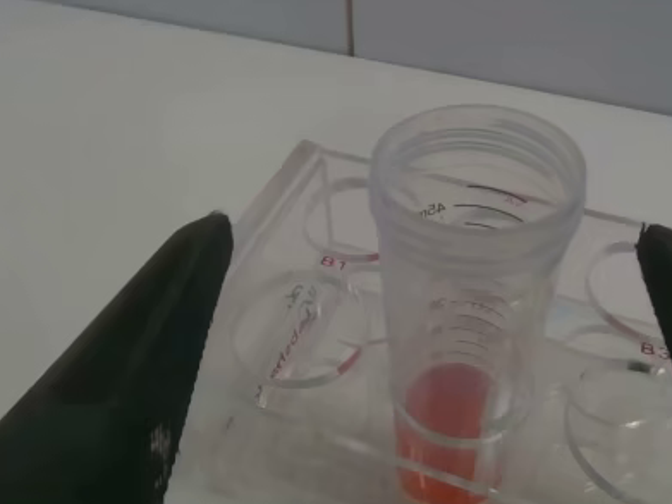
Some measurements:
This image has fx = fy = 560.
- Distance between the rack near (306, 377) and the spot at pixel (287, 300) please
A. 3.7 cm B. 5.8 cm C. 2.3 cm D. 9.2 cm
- A
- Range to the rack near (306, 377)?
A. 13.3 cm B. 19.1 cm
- B
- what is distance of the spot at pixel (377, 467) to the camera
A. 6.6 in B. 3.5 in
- A
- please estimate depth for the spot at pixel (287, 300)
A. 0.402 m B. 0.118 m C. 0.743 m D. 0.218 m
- D
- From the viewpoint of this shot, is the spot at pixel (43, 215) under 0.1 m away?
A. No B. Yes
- A
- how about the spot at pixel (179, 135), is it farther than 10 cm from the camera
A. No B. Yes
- B
